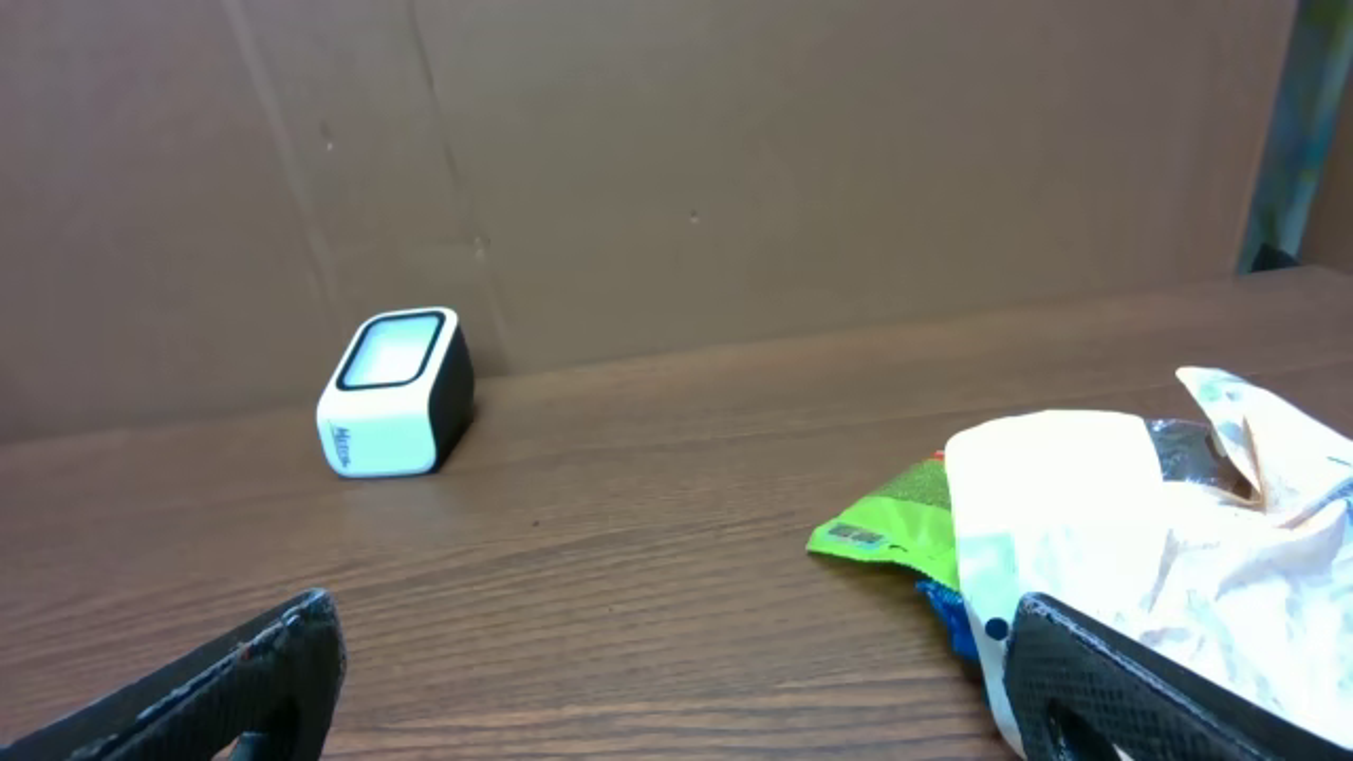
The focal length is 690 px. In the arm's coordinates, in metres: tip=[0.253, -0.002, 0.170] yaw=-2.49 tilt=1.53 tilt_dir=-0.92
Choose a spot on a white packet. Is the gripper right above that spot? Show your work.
White packet: at (1119, 527)
Going straight down, the gripper lands: below the image
Error right in the image ≈ 0.141 m
Error up in the image ≈ 0.117 m
Image right, in the arm's axes = (cos(yaw), sin(yaw)) = (cos(-2.49), sin(-2.49)) = (-0.795, -0.606)
Image up, in the arm's axes = (-sin(yaw), cos(yaw)) = (0.606, -0.795)
Move = error right * image right + error up * image up = 0.141 * (-0.795, -0.606) + 0.117 * (0.606, -0.795) = (-0.041, -0.178) m
New position = tip + move = (0.253, -0.002) + (-0.041, -0.178) = (0.212, -0.180) m
Length of the move = sqrt((-0.041)^2 + (-0.178)^2) = 0.183 m
Lined up (within 0.02 m)? 0.183 >= 0.02, so no
